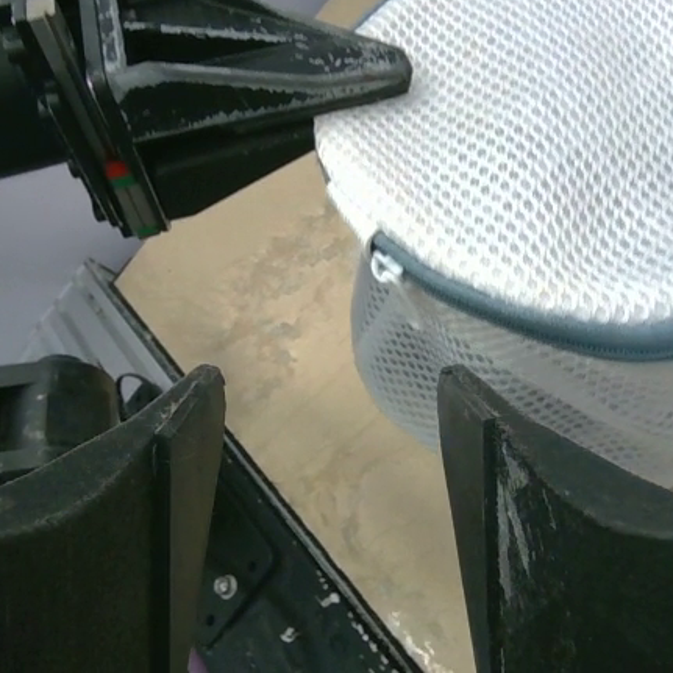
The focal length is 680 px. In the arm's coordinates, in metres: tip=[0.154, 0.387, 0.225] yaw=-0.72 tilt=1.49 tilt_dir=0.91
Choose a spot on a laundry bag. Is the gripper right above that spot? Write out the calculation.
Laundry bag: pixel (634, 189)
Where the gripper would land: (619, 560)
Gap right in the image: about 0.067 m
Gap up in the image: about 0.047 m
Image right, in the arm's axes = (cos(yaw), sin(yaw)) = (cos(-0.72), sin(-0.72)) = (0.752, -0.659)
Image up, in the arm's axes = (-sin(yaw), cos(yaw)) = (0.659, 0.752)
Move = gap right * image right + gap up * image up = 0.067 * (0.752, -0.659) + 0.047 * (0.659, 0.752) = (0.081, -0.009) m
New position = tip + move = (0.154, 0.387) + (0.081, -0.009) = (0.235, 0.378) m
Distance to move = sqrt(0.081^2 + (-0.009)^2) = 0.081 m
Lined up (within 0.02 m)? 0.081 >= 0.02, so no
